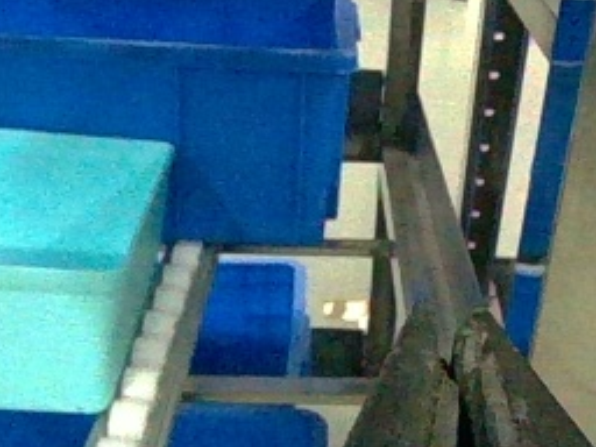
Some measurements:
Let me know the depth of pixel column 501, row 192. Answer in inches.
Answer:
43.3
Would pixel column 403, row 364 be farther from the viewpoint than pixel column 550, row 352?
Answer:
No.
How far away does pixel column 231, row 157 sit from the point where this was shot? Answer in inches.
Answer:
30.5
